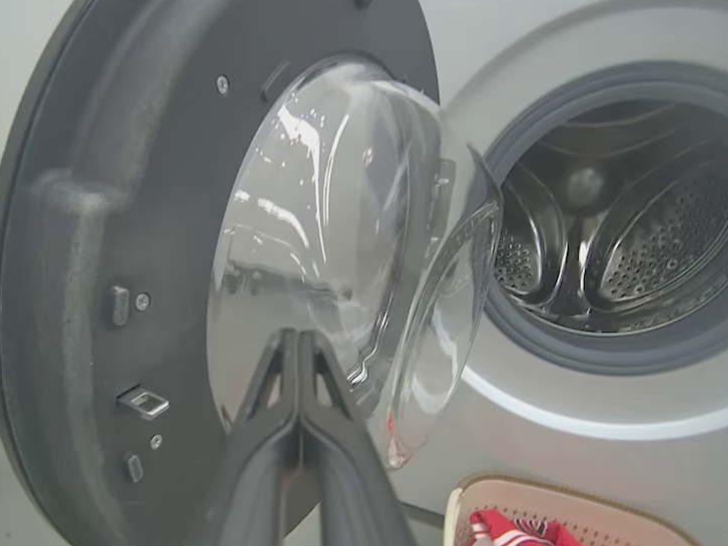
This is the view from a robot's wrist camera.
Query: How far off is the spot at (662, 410) from the spot at (687, 505), in centimetres? Answer in JSON.
Result: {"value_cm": 11.4}
Query: Check whether the spot at (511, 19) lies at a greater depth than the spot at (706, 421). Answer in JSON.
Result: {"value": false}
Query: How far does the camera sit from the spot at (712, 363), in centimetres? Answer in JSON.
Result: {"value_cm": 50.2}
Query: How far into the scene is the spot at (687, 505), counting from the camera, in centimetres? Answer in JSON.
Result: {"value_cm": 54.9}
Query: How far would I have to move to get from the spot at (706, 421) to the spot at (511, 19) in a straight line, in centimetres? Answer in JSON.
Result: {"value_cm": 41.3}
Query: What is the depth value of the spot at (580, 319), in centimetres? Answer in JSON.
Result: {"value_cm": 52.9}
Query: please estimate depth for the spot at (599, 460)
Use centimetres. Answer in JSON.
Result: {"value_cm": 55.3}
Query: Is the spot at (662, 410) less than 70 cm away from where the picture was taken? Answer in JSON.
Result: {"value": true}
